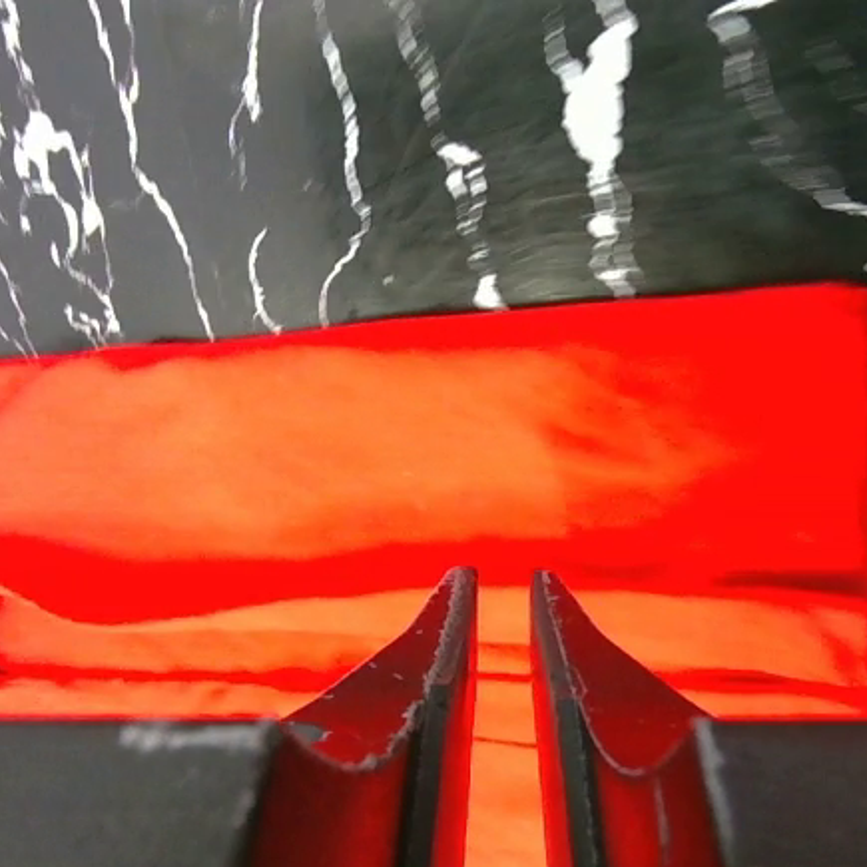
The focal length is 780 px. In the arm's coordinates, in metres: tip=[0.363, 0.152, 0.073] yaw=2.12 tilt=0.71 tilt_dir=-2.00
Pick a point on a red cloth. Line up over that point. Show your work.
Red cloth: pixel (158, 529)
Where the gripper would land: (606, 497)
Error right in the picture ≈ -0.163 m
Error up in the picture ≈ -0.031 m
Picture right, in the arm's axes = (cos(yaw), sin(yaw)) = (cos(2.12), sin(2.12)) = (-0.522, 0.853)
Picture up, in the arm's axes = (-sin(yaw), cos(yaw)) = (-0.853, -0.522)
Move = error right × picture right + error up × picture up = -0.163 × (-0.522, 0.853) + (-0.031) × (-0.853, -0.522) = (0.112, -0.123) m
Target = tip + move = (0.363, 0.152) + (0.112, -0.123) = (0.475, 0.029) m
Distance to move = √(0.112² + (-0.123)²) = 0.166 m
Already lined up (within 0.02 m)? 0.166 ≥ 0.02, so no
